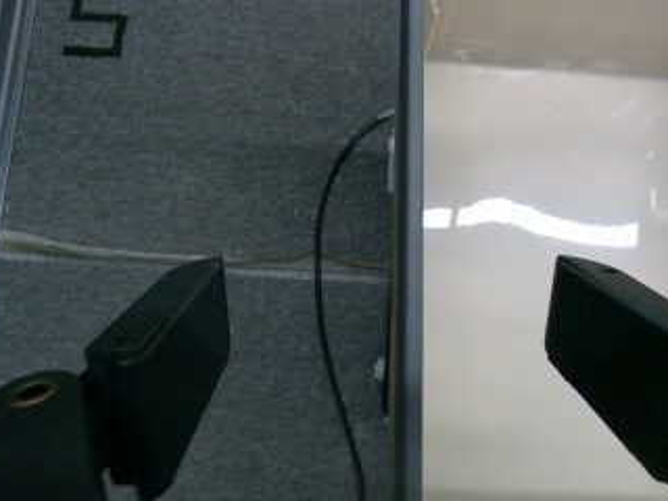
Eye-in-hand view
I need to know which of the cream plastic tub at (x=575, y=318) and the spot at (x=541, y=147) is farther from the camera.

the spot at (x=541, y=147)

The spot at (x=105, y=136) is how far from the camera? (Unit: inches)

35.9 inches

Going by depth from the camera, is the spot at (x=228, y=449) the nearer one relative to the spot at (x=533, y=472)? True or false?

false

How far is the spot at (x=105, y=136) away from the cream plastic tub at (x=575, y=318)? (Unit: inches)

39.0 inches

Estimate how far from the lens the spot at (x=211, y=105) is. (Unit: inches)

36.3 inches

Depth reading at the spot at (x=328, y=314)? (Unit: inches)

33.3 inches

